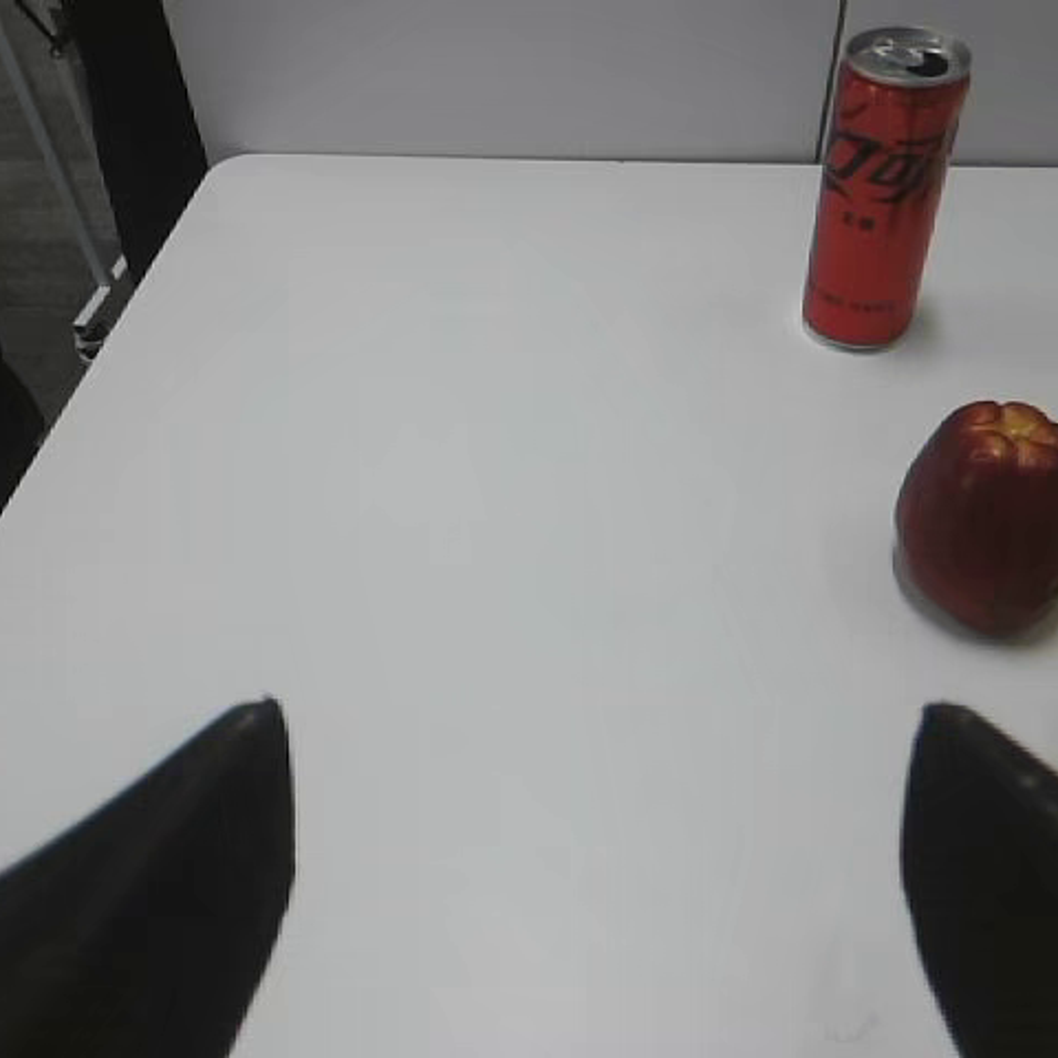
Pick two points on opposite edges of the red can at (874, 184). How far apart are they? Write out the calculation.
Actual size ≈ 5.3 cm
Edge pixels: (823, 172), (937, 200)
Size in the image = √((937 - 823)² + (200 - 172)²) = 117 px
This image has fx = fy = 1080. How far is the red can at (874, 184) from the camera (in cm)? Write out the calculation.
Depth = focal length · actual size / size in the image = 1080 · 5.3 / 117 = 48.9 cm
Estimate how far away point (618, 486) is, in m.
0.497
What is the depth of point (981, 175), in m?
0.677
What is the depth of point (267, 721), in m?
0.112
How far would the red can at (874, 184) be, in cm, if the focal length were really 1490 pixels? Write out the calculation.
Depth = focal length · actual size / size in the image = 1490 · 5.3 / 117 = 67.5 cm
